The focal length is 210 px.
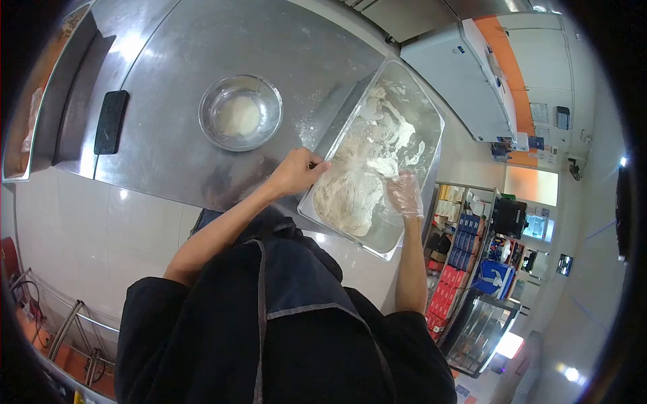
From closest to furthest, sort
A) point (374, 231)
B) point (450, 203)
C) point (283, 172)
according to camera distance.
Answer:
point (283, 172) < point (374, 231) < point (450, 203)

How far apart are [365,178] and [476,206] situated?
194.9 cm

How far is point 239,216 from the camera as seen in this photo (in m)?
0.330

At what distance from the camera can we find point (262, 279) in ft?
0.821

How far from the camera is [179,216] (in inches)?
40.46

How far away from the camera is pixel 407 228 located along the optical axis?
0.408 metres

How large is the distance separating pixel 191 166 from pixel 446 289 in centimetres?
218.4

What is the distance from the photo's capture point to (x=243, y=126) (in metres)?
0.448

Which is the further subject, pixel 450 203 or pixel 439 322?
pixel 450 203

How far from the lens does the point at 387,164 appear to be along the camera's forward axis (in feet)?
1.418

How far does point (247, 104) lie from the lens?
43.6 centimetres

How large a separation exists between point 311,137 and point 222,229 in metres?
0.346

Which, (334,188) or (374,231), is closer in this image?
(334,188)

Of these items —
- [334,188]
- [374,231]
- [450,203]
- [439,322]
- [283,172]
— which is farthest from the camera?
[450,203]

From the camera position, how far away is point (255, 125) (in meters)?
0.455

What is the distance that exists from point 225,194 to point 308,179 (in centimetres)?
23.3

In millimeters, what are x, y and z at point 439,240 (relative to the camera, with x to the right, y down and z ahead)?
(1462, 343, 2121)

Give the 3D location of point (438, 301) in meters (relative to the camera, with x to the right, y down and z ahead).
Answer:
(1.247, 0.921, 1.685)

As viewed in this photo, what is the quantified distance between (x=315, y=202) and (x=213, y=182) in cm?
25.7

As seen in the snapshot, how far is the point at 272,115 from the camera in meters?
0.451

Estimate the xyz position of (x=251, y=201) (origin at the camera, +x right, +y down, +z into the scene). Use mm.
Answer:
(-108, -16, 337)

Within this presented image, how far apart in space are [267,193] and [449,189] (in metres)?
2.138

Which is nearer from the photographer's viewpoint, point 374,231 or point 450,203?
point 374,231
